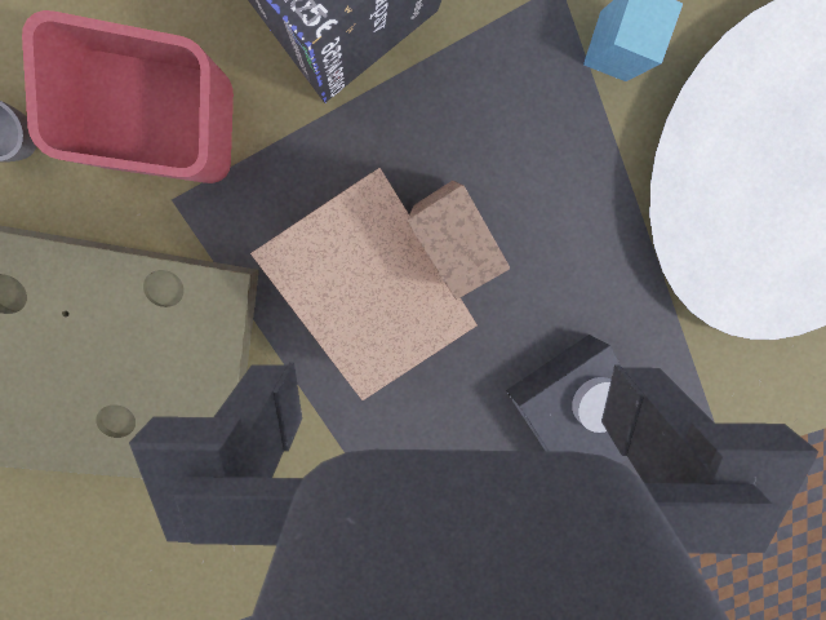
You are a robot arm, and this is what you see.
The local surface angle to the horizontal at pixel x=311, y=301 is 0°.
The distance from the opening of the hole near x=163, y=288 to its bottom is 0.4 centimeters.
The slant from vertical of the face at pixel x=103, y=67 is 90°.
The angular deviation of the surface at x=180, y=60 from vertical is 0°.
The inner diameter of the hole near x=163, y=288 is 2.3 centimeters.
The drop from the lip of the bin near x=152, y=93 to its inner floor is 3.6 centimeters.
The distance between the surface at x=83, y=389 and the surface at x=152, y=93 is 18.9 centimeters.
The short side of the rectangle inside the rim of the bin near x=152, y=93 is 6.0 centimeters.
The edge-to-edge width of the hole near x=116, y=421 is 2.4 centimeters.
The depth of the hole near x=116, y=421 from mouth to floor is 0.5 centimeters.
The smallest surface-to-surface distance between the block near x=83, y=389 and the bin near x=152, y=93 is 4.7 centimeters.
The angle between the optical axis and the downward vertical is 15°.
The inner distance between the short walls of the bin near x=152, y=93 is 7.7 centimeters.
